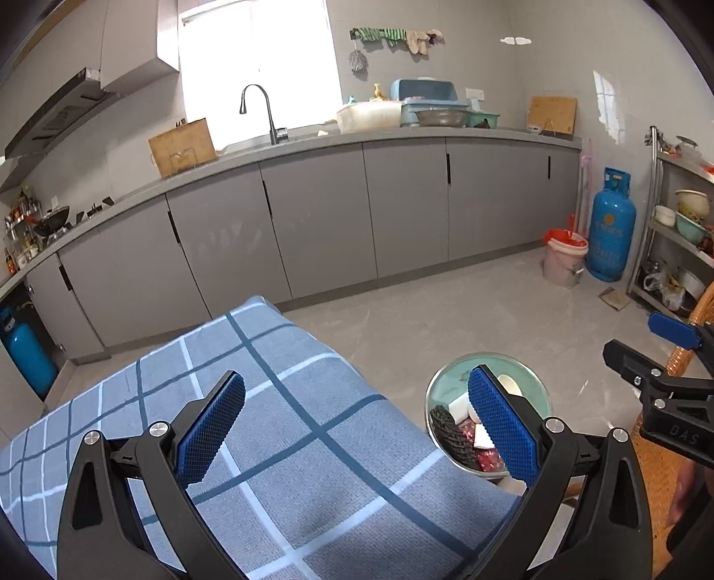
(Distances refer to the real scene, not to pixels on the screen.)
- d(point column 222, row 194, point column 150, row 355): 800 mm
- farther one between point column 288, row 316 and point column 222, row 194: Point column 288, row 316
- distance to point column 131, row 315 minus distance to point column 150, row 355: 699 mm
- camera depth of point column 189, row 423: 70 mm
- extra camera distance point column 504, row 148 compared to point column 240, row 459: 926 mm
